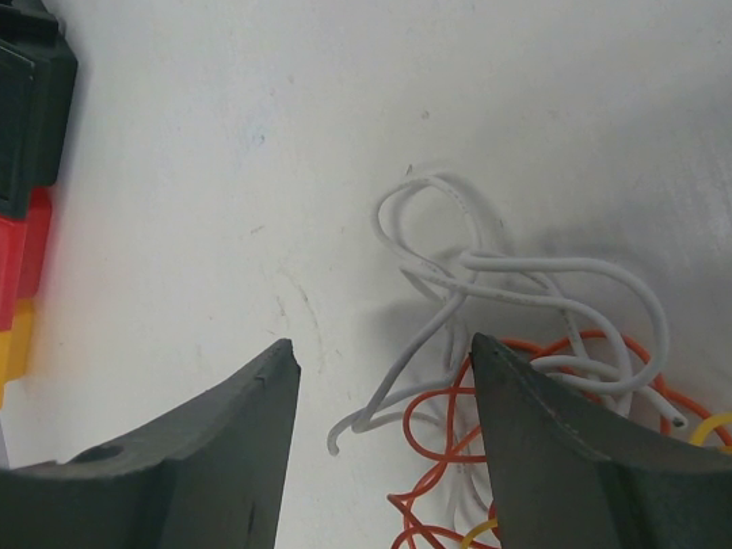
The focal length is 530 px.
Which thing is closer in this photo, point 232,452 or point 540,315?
point 232,452

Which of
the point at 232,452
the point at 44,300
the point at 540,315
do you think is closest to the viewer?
the point at 232,452

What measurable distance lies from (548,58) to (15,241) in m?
0.390

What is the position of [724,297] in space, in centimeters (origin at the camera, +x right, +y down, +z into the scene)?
(7.5, 0.5, 10.7)

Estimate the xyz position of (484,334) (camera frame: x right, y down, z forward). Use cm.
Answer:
(3.4, 1.7, 15.1)

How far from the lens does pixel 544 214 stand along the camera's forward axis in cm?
13.3

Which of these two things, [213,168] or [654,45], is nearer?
[654,45]

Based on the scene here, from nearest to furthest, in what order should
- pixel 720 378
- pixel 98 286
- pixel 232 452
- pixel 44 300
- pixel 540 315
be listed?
pixel 232 452, pixel 720 378, pixel 540 315, pixel 98 286, pixel 44 300

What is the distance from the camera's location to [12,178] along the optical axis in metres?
0.350

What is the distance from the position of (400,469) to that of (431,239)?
0.080 m

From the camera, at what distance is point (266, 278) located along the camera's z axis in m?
0.223

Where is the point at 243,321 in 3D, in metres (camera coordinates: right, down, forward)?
(-0.055, 0.021, 0.239)

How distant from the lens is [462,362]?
0.513 ft

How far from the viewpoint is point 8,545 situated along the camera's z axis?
0.043 meters

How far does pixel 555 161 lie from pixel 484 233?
0.027 m

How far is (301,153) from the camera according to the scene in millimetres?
199

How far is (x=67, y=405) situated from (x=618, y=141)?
0.465 metres

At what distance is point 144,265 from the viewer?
0.305 m

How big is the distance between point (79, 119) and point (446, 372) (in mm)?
312

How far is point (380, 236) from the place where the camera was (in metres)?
0.175

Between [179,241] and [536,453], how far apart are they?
228 mm

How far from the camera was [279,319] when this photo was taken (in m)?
0.219

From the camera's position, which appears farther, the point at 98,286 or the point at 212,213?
the point at 98,286
